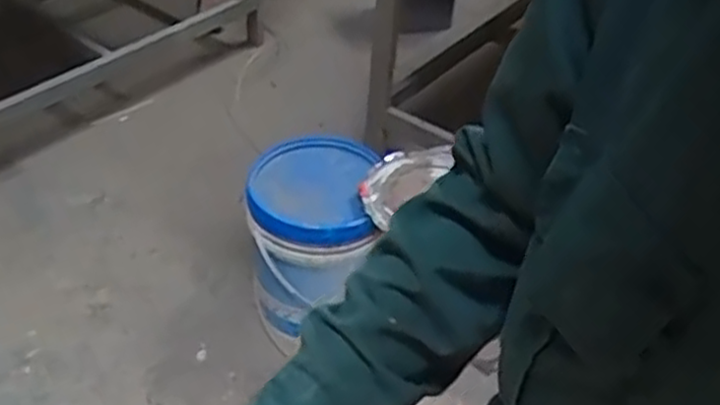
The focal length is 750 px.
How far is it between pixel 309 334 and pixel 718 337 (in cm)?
27.3

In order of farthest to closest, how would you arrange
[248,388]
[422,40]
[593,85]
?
[422,40]
[248,388]
[593,85]

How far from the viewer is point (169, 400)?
1490mm

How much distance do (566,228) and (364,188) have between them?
44.91 inches

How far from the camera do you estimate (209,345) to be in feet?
5.349

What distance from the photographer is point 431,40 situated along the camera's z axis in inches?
97.89

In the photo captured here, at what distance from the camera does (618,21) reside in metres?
0.302

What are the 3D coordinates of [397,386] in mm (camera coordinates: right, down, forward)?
(23, 115, 465)

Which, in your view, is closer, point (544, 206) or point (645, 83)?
point (645, 83)

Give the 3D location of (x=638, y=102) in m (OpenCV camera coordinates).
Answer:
(0.103, -0.037, 0.287)

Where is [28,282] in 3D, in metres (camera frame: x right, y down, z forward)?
(-0.784, 0.188, 1.711)

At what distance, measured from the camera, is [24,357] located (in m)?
1.577

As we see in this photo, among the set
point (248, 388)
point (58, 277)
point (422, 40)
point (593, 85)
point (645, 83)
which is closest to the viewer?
point (645, 83)

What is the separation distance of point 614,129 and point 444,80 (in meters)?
1.905

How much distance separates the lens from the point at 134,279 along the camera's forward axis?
179.4cm

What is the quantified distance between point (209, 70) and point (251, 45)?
0.556 feet

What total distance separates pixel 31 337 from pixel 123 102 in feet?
3.146

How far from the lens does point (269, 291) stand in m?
1.563

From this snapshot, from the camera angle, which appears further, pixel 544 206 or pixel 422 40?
pixel 422 40

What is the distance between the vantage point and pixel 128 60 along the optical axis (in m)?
2.225

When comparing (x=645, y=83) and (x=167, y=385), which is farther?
(x=167, y=385)

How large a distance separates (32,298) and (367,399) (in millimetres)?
1450

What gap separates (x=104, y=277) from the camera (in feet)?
5.803
